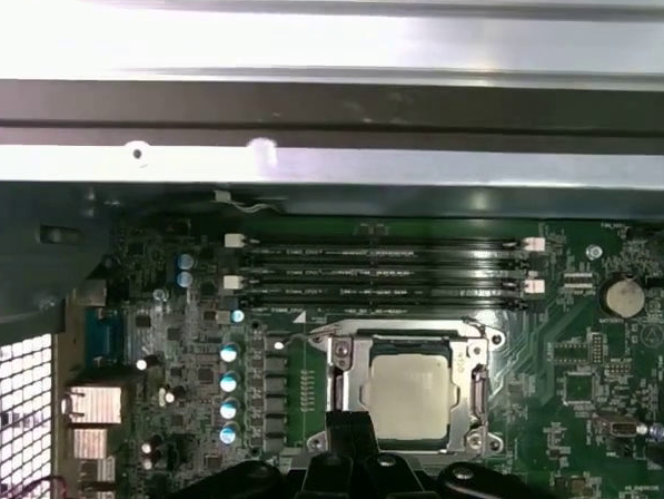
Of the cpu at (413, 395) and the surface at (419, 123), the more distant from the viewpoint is the cpu at (413, 395).
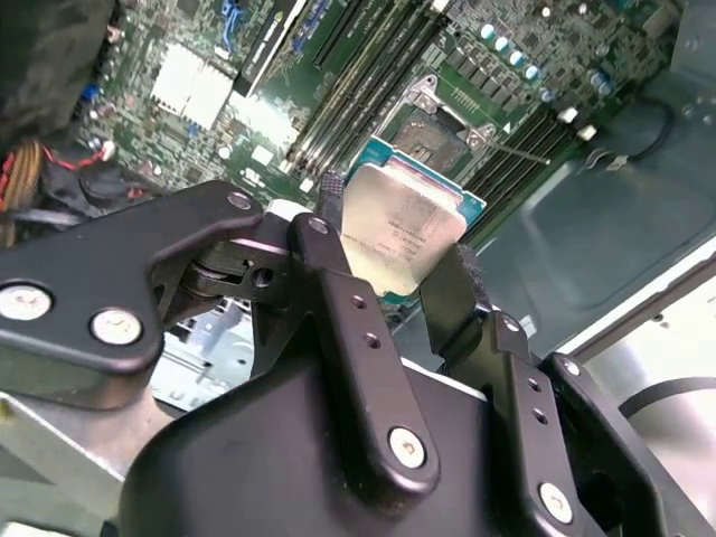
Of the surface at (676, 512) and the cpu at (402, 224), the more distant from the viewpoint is the cpu at (402, 224).
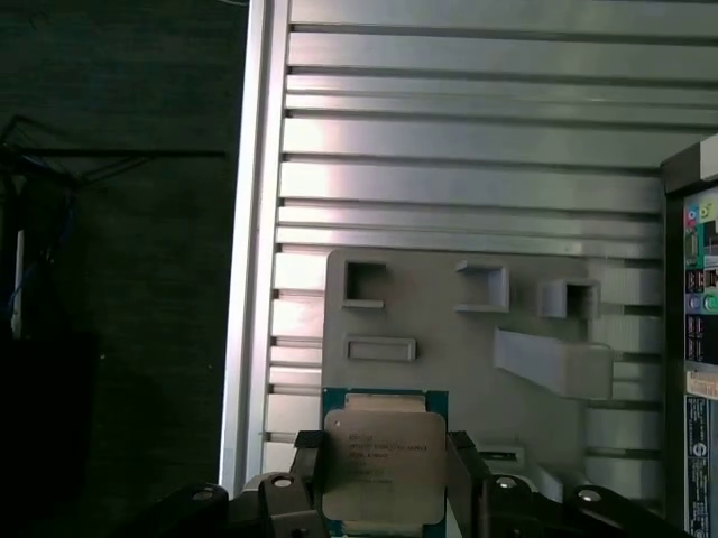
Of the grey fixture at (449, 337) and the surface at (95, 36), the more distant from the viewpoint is the surface at (95, 36).
